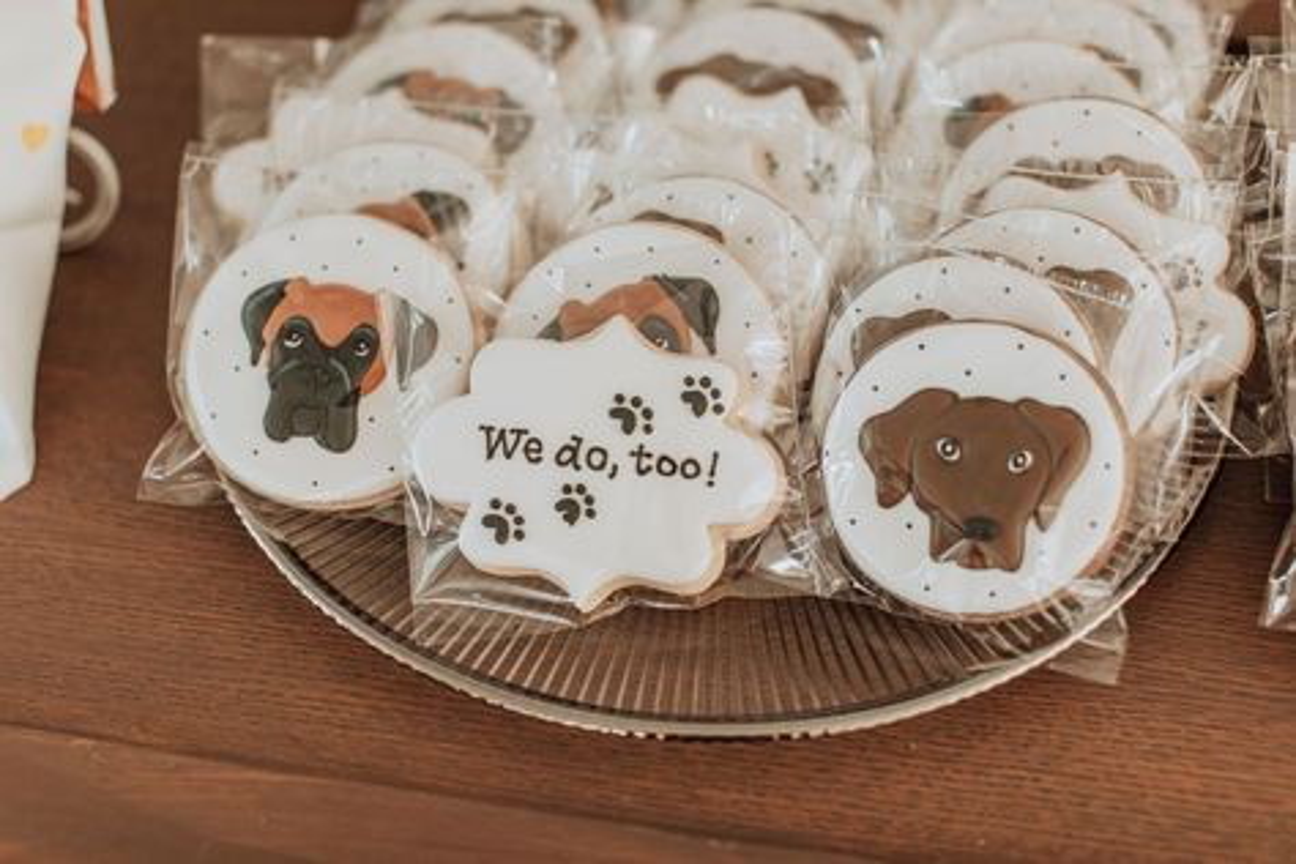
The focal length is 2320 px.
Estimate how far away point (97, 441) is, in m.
0.657
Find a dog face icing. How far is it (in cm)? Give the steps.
Position in the image: (977, 471)
Edges: (862, 452), (1073, 482)
Size in the image = sqrt((1073 - 862)**2 + (482 - 452)**2) = 213 px
Real size ~ 5.2 cm
Depth = focal length * real size / size in the image = 2320 * 5.2 / 213 = 56.6 cm
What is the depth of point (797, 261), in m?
0.624
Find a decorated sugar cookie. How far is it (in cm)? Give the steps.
Position in the image: (600, 466)
Edges: (414, 444), (783, 488)
Size in the image = sqrt((783 - 414)**2 + (488 - 444)**2) = 372 px
Real size ~ 9.4 cm
Depth = focal length * real size / size in the image = 2320 * 9.4 / 372 = 58.6 cm
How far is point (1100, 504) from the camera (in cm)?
56.9
